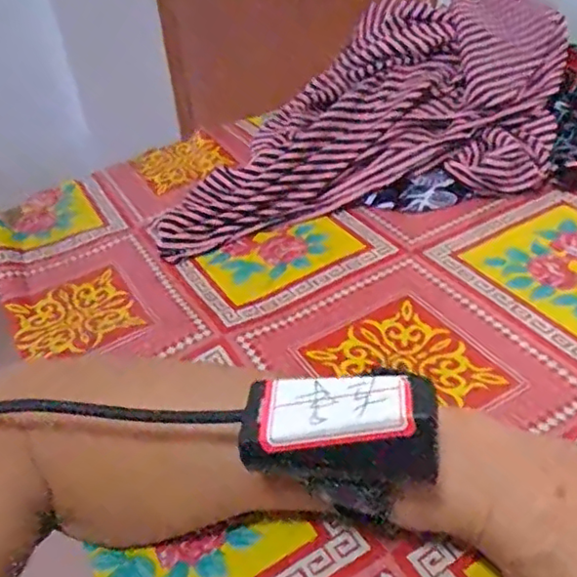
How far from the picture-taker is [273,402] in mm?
224

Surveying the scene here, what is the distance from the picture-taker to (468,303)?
0.39 meters

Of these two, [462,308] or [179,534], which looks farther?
[462,308]

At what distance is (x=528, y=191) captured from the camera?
459 mm

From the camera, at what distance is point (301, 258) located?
1.429 ft

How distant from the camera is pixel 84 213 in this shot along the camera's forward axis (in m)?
0.49

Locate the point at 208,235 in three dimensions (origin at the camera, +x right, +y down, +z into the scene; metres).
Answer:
(-0.061, -0.040, 0.448)

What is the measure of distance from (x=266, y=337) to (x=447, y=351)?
0.11 meters

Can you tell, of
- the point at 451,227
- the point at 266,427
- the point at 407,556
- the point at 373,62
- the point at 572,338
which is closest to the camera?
the point at 266,427

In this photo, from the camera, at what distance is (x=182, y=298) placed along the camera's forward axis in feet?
1.33

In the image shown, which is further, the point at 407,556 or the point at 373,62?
the point at 373,62

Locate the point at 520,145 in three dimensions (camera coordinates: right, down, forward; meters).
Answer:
(0.177, -0.109, 0.467)

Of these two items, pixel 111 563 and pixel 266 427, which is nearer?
pixel 266 427

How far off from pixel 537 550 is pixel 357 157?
12.34 inches

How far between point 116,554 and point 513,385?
221 millimetres

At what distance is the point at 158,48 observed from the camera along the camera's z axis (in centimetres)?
56.8

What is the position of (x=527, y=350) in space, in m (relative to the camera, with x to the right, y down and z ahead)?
(0.136, 0.035, 0.353)

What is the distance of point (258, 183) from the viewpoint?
46.1 cm

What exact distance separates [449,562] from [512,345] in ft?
0.46

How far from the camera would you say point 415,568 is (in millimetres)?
265

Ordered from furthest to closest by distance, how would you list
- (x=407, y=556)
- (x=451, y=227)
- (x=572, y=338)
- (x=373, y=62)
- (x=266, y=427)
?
(x=373, y=62)
(x=451, y=227)
(x=572, y=338)
(x=407, y=556)
(x=266, y=427)

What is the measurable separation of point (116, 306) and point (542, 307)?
0.28 metres

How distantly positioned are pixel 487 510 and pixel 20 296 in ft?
1.09
